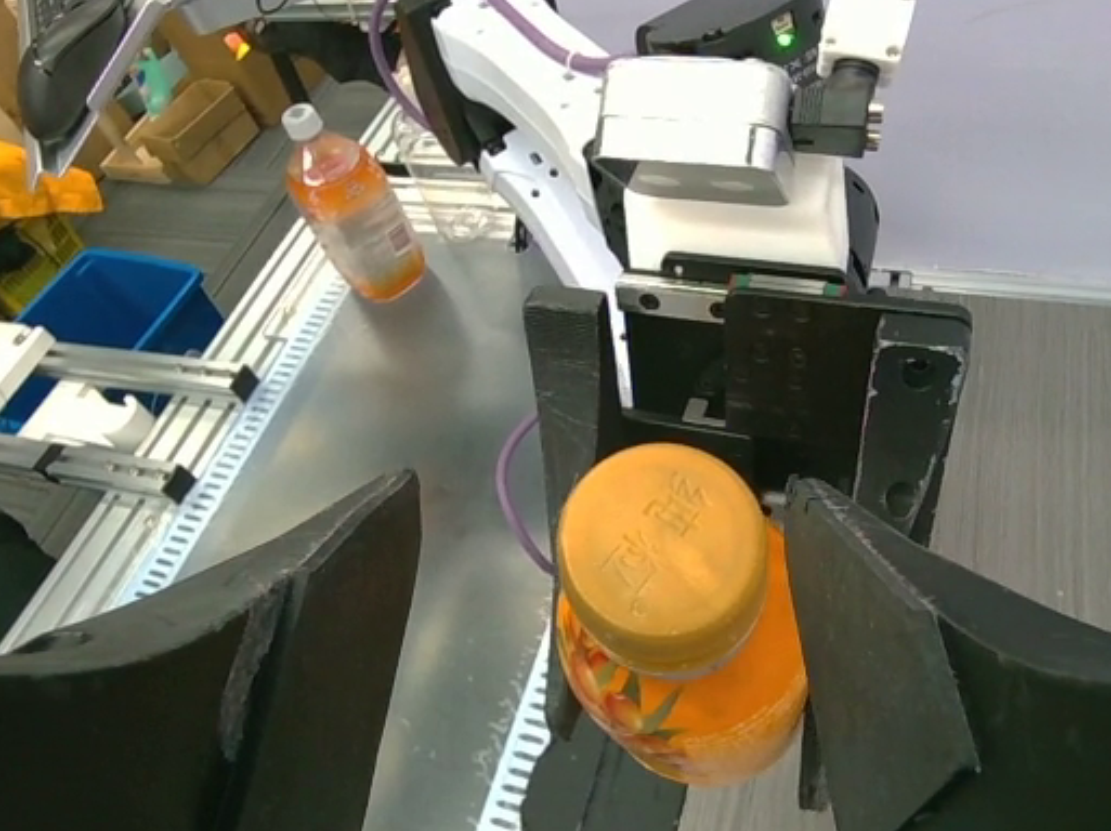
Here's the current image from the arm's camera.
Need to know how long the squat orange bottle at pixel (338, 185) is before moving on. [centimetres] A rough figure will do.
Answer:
20 centimetres.
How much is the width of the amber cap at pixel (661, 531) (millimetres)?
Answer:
Roughly 37 millimetres.
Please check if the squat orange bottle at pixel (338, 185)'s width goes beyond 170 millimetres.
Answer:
no
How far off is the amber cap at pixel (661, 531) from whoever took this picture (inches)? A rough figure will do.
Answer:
About 6 inches from the camera.
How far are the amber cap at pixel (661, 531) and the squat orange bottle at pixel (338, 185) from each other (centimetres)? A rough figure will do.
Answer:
Around 69 centimetres.
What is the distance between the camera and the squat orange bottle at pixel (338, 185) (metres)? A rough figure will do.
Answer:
Maybe 0.76 metres.
